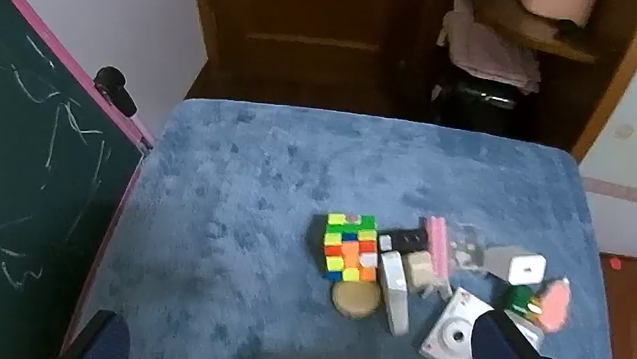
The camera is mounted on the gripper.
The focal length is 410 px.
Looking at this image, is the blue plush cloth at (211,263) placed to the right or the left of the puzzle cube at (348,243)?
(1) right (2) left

(2) left

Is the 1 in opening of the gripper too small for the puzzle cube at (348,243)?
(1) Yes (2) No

(1) Yes

